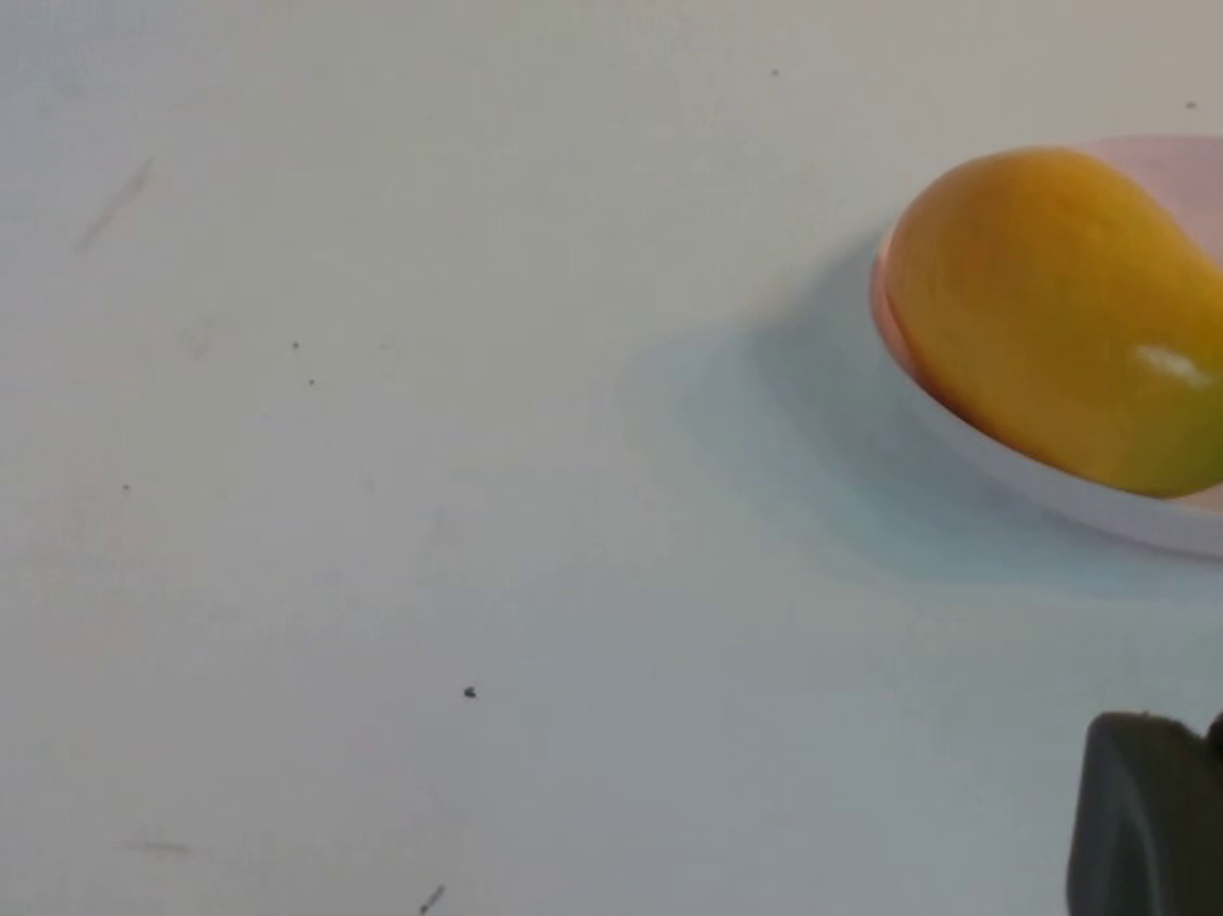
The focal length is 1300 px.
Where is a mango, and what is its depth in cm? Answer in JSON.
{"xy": [1064, 314], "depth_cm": 28.6}
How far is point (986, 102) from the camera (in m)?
0.47
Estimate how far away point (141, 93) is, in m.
0.53
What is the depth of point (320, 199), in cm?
45.6
